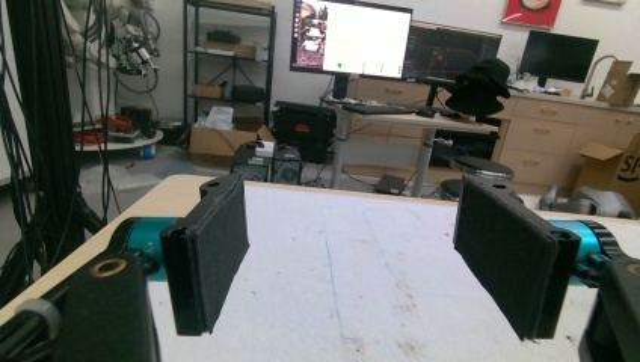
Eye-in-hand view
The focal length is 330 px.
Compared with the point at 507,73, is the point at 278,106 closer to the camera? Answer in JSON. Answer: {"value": false}
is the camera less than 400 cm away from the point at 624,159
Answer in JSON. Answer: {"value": true}
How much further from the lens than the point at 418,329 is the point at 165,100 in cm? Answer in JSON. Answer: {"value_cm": 272}
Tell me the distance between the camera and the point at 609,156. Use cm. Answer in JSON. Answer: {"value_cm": 246}
